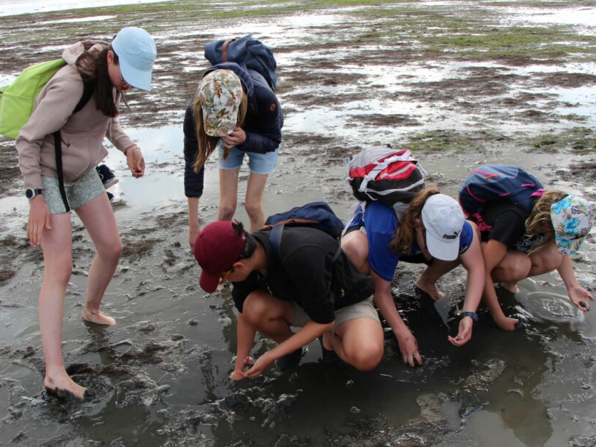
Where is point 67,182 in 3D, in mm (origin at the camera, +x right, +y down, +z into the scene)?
(-1293, -228, 3140)

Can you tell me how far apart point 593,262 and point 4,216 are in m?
5.15

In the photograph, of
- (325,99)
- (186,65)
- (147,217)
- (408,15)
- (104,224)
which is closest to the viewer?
(104,224)

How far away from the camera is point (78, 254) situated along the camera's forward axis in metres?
4.70

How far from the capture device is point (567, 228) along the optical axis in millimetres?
3095

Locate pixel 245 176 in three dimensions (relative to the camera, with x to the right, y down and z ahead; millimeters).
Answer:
(-591, -529, 6367)

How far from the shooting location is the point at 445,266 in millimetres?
3713

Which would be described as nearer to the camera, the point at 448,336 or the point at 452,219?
the point at 452,219

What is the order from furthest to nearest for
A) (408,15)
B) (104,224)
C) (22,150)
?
(408,15) > (104,224) > (22,150)

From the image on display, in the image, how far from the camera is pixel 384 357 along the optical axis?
3.35 m

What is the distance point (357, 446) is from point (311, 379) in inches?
21.3

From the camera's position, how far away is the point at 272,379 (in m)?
3.19

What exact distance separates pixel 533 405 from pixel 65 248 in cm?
260

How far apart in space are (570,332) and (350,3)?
27.4 meters

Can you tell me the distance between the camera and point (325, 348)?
329cm

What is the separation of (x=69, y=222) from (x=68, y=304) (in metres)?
1.12

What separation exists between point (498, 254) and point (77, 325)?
107 inches

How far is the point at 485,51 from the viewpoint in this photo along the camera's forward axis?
517 inches

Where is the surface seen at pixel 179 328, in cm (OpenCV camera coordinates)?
(-77, 68, 370)

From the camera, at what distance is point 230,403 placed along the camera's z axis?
3.00 meters

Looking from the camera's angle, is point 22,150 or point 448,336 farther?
point 448,336

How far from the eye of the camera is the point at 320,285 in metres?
2.66

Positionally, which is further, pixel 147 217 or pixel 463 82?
pixel 463 82
